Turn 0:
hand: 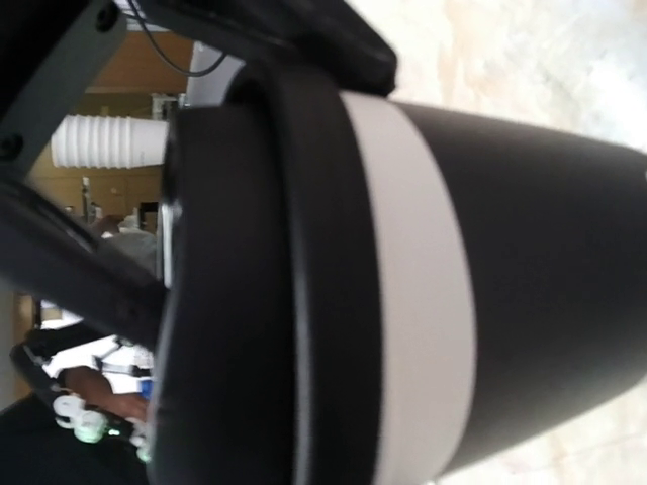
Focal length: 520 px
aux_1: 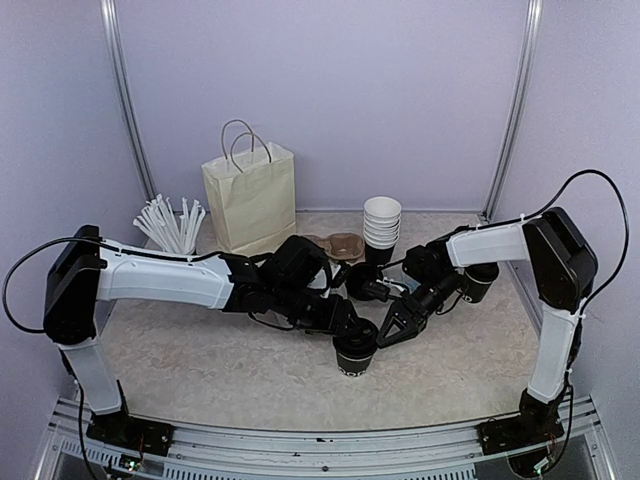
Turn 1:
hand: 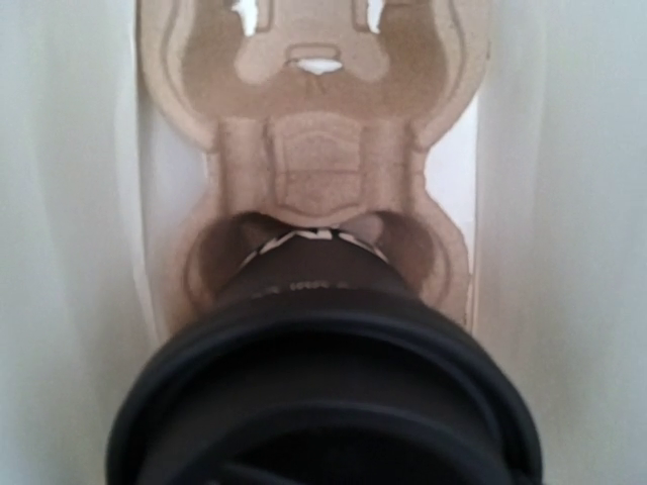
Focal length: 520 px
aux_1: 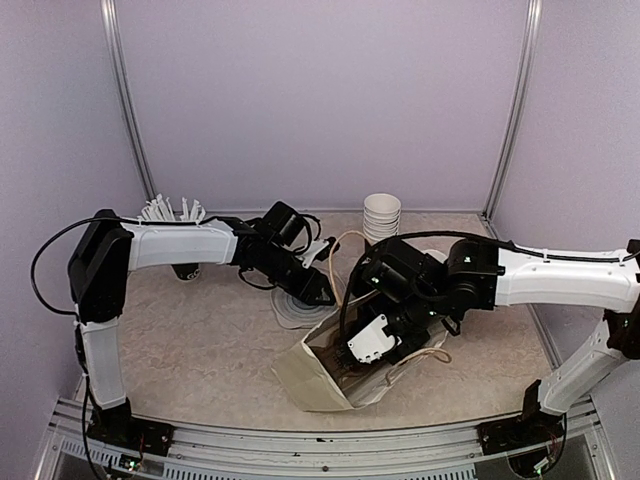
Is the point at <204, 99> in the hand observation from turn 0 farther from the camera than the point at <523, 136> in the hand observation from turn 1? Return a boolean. true
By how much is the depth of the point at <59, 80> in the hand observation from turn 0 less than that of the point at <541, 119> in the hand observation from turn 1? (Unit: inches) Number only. 2.7
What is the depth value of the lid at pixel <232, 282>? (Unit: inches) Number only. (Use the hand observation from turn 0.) 2.4
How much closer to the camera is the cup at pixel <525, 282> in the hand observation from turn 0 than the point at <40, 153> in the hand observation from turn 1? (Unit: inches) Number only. 4.0
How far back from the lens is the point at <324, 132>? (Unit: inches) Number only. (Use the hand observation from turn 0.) 2.6
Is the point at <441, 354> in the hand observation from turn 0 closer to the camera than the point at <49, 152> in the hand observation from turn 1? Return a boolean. true
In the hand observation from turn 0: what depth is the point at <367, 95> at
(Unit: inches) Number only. 3.3
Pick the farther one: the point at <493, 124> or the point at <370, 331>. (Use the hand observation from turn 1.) point at <493, 124>
